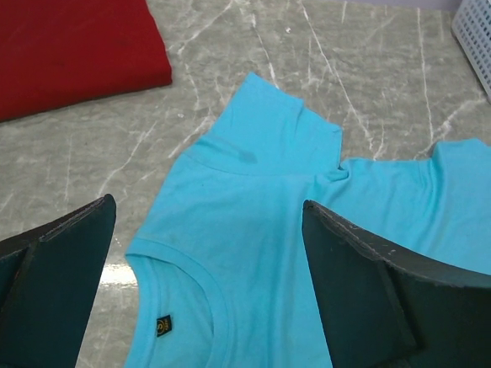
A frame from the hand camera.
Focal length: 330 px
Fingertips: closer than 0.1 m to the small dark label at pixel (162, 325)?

No

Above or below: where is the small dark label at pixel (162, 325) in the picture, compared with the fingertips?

Below

